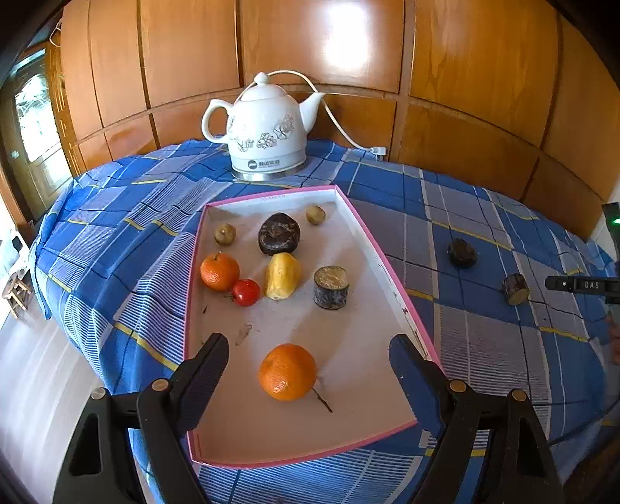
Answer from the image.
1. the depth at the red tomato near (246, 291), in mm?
The camera is 207 mm from the red tomato near (246, 291).
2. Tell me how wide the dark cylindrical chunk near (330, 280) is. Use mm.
30 mm
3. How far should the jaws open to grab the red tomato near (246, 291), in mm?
I'd say 26 mm.
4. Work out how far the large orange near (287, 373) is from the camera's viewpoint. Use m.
The large orange near (287, 373) sits about 0.143 m away.
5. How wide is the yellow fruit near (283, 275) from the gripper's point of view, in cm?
Around 3.2 cm, I'd say.
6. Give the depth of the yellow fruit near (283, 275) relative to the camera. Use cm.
Looks like 21.2 cm.
